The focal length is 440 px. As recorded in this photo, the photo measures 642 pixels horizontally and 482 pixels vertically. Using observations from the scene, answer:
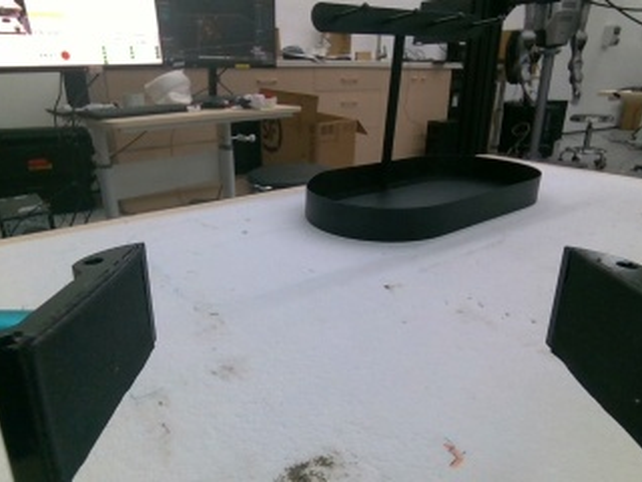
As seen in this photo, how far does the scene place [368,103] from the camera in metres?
2.994

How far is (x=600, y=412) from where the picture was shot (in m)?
0.190

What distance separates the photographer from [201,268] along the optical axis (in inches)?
12.72

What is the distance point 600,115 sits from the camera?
3.386 metres

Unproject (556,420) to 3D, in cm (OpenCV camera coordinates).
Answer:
(9.9, 7.5, 18.5)

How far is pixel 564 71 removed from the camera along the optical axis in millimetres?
3439

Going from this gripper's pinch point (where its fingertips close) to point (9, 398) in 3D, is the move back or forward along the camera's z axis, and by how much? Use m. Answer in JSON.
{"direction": "back", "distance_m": 0.060}

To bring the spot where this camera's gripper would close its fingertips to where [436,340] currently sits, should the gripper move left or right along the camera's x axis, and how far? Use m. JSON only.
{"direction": "right", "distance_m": 0.056}

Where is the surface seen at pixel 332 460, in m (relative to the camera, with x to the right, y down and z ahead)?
(0.004, 0.083, 0.164)

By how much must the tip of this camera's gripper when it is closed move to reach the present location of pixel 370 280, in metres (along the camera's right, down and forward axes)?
(0.028, 0.020, 0.192)

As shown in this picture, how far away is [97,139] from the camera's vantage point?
1.658 metres

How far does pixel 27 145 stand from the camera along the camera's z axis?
2.143 meters

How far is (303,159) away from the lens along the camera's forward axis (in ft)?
7.895

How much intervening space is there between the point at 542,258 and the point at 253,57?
1.868 metres

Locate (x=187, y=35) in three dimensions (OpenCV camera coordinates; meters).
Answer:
(-0.553, -0.851, 1.776)

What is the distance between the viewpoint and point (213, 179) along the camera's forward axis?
2118 millimetres

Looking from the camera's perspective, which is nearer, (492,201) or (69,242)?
(69,242)

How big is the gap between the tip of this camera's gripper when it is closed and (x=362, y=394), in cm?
10.5

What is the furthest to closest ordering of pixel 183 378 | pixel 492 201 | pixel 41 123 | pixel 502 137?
pixel 502 137
pixel 41 123
pixel 492 201
pixel 183 378

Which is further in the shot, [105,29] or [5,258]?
[105,29]

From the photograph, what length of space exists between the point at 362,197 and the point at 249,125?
217.7cm

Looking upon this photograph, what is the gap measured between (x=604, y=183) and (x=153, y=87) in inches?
65.97

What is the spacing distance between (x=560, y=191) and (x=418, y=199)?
0.608ft

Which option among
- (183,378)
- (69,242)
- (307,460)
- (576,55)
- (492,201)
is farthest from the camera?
(576,55)

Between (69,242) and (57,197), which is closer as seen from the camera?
(69,242)

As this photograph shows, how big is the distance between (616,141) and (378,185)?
368.0 cm

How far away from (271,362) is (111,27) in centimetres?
170.9
